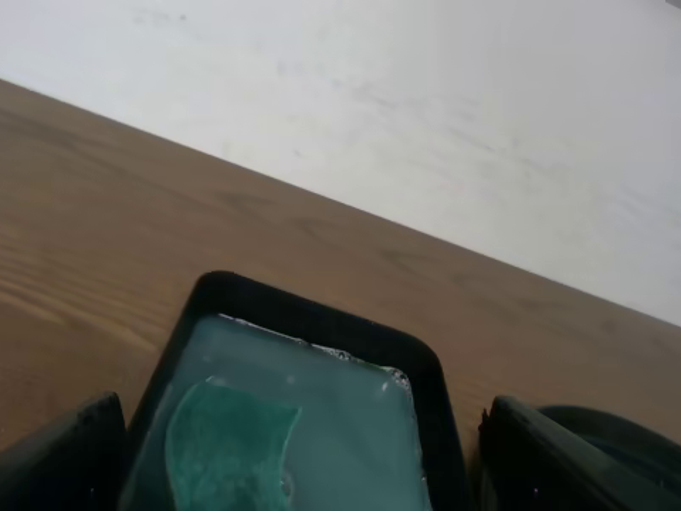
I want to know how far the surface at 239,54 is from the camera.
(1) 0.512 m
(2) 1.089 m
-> 1
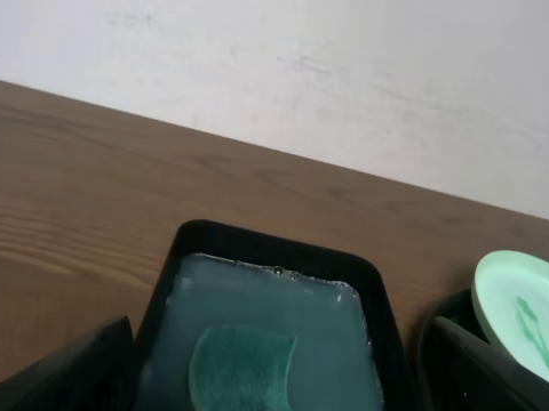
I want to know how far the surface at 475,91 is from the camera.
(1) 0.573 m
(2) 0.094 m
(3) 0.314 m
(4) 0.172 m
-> 1
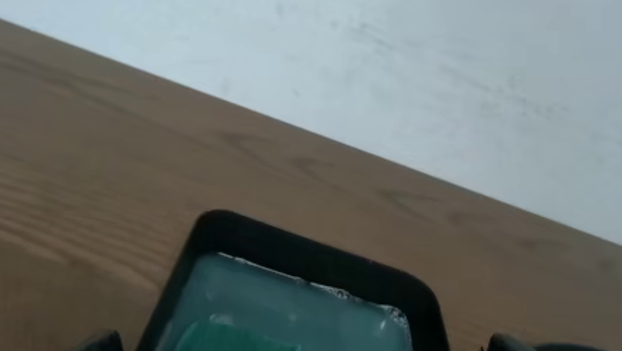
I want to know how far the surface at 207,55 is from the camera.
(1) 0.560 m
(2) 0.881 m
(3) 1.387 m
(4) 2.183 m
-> 1
